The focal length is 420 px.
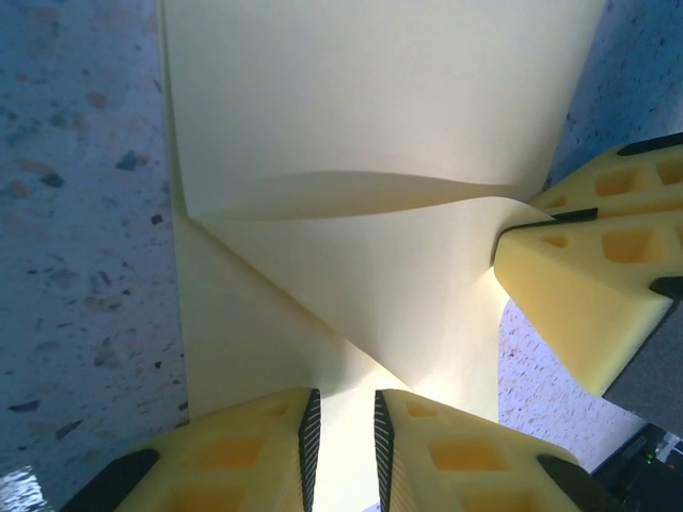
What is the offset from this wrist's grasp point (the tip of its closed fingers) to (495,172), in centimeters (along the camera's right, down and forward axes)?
(3.6, -5.4, 0.6)

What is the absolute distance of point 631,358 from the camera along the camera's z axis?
84 millimetres

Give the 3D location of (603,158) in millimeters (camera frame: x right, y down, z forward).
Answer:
(72, -27, 113)

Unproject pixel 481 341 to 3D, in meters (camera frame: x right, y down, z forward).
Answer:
(0.043, 0.027, 0.128)

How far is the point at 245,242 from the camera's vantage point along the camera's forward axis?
68 millimetres

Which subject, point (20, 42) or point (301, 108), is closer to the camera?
point (20, 42)

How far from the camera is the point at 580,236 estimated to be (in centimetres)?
9.2

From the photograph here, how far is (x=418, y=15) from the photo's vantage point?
70 millimetres

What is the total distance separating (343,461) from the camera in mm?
111

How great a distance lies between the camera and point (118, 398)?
0.214ft

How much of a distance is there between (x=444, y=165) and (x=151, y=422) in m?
0.075

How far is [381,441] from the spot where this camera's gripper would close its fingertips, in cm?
1.1

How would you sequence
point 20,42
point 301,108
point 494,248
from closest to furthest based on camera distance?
point 20,42 → point 301,108 → point 494,248

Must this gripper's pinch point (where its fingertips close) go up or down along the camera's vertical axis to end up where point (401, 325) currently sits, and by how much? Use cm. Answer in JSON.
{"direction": "up", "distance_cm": 1.7}

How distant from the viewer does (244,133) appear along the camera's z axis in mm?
61

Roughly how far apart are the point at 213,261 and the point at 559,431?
0.236m

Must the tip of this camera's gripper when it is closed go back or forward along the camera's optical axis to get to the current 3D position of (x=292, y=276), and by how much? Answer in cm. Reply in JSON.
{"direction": "back", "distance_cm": 1.7}

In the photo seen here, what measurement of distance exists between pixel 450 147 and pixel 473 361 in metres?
0.073

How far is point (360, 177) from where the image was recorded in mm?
76

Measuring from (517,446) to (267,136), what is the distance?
62mm

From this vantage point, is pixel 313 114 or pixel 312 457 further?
pixel 312 457

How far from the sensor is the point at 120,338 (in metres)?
0.062

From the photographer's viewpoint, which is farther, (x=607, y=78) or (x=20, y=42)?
(x=607, y=78)

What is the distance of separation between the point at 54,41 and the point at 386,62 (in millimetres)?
47

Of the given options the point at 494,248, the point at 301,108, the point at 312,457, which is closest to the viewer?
the point at 301,108

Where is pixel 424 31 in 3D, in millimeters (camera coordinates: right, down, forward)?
(14, -39, 72)
